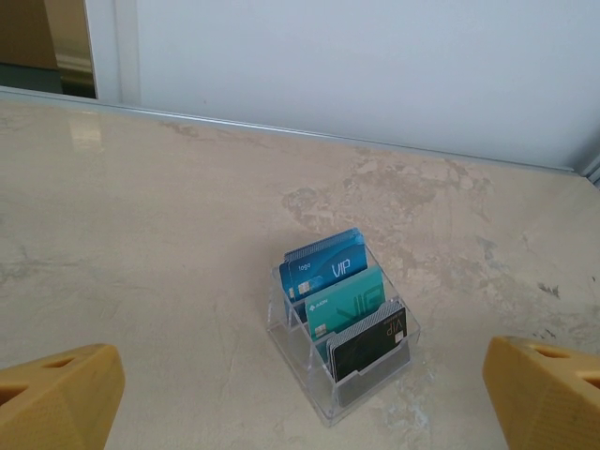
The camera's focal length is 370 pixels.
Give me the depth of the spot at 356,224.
460 millimeters
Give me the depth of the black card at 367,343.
298 millimeters
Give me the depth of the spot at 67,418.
75 millimeters
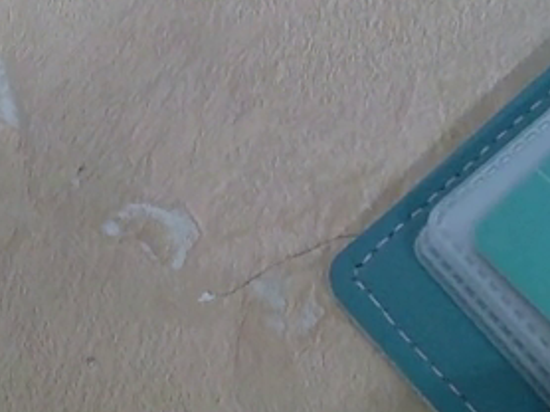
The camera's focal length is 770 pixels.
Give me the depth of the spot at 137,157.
121 millimeters
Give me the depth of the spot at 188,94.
122 millimeters
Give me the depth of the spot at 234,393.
114 millimeters
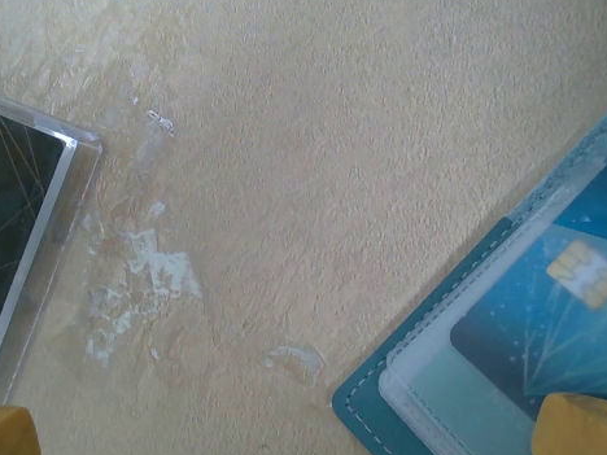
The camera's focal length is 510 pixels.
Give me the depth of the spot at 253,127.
135 millimeters
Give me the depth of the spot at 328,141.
128 millimeters
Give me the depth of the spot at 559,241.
102 millimeters
